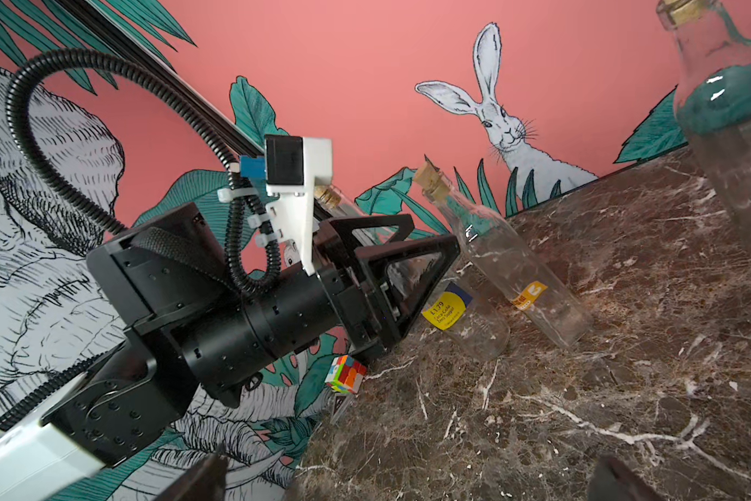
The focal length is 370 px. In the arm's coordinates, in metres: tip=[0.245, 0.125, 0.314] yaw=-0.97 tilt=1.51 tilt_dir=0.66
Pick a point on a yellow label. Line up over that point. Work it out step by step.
Yellow label: pixel (445, 308)
Spot straight below the gripper: below the picture
Error right in the picture: about -0.105 m
Error up in the picture: about 0.325 m
Picture right, in the arm's axes = (cos(yaw), sin(yaw)) = (cos(-0.97), sin(-0.97)) = (0.565, -0.825)
Picture up, in the arm's axes = (-sin(yaw), cos(yaw)) = (0.825, 0.565)
Move = error right * picture right + error up * picture up = -0.105 * (0.565, -0.825) + 0.325 * (0.825, 0.565) = (0.209, 0.270) m
New position = tip + move = (0.245, 0.125) + (0.209, 0.270) = (0.454, 0.395) m
Distance to move = sqrt(0.209^2 + 0.270^2) = 0.341 m
Already lined up (within 0.02 m)? 0.341 >= 0.02, so no
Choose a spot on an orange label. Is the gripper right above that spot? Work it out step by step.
Orange label: pixel (530, 294)
Spot straight below the gripper: below the picture
Error right in the picture: about -0.002 m
Error up in the picture: about 0.273 m
Picture right, in the arm's axes = (cos(yaw), sin(yaw)) = (cos(-0.97), sin(-0.97)) = (0.565, -0.825)
Picture up, in the arm's axes = (-sin(yaw), cos(yaw)) = (0.825, 0.565)
Move = error right * picture right + error up * picture up = -0.002 * (0.565, -0.825) + 0.273 * (0.825, 0.565) = (0.224, 0.156) m
New position = tip + move = (0.245, 0.125) + (0.224, 0.156) = (0.469, 0.281) m
Distance to move = sqrt(0.224^2 + 0.156^2) = 0.273 m
Lined up (within 0.02 m)? 0.273 >= 0.02, so no
